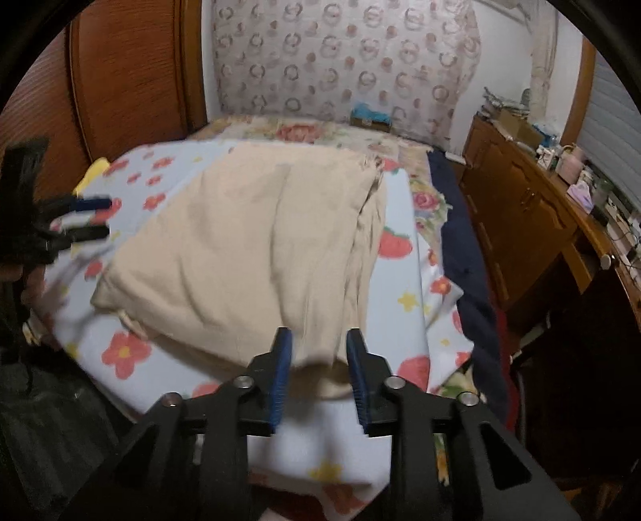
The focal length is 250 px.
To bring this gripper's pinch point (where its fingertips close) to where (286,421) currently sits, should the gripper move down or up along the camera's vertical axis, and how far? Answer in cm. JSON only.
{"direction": "down", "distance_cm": 7.2}

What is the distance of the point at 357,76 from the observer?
149.0 cm

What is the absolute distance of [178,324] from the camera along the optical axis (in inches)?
6.41

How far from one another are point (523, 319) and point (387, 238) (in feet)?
4.102

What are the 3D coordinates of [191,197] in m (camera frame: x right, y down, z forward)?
(-0.162, -0.093, 0.273)

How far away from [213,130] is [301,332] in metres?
1.408

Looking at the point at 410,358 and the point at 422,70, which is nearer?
the point at 410,358

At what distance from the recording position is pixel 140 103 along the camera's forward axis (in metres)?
0.746

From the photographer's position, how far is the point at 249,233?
0.227 meters

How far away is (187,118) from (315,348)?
1607 mm

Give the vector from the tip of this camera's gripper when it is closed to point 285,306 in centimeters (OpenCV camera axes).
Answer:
(-2.6, -1.2, 4.6)

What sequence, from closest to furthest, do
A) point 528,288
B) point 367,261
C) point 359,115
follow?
point 367,261
point 528,288
point 359,115

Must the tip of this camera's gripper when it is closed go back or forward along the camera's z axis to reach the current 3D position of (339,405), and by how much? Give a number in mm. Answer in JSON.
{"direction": "forward", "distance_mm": 35}

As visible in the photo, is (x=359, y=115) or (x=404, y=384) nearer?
(x=404, y=384)

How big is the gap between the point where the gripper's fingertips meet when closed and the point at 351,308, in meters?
0.069

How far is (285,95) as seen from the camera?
67.03 inches

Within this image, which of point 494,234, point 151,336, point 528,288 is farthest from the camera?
point 494,234

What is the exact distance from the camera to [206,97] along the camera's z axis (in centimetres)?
167.5

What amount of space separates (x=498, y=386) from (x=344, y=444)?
43.6cm

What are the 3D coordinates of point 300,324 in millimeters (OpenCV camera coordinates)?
(-13, 36, 166)

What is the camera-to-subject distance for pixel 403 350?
19.3 centimetres

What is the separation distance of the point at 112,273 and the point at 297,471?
0.227m

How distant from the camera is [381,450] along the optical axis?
141 millimetres

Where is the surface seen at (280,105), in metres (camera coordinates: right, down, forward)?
(-0.341, -1.436, 1.780)

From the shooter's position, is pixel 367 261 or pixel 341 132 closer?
pixel 367 261

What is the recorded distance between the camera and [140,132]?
83.1cm

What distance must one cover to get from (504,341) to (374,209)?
1.613 feet
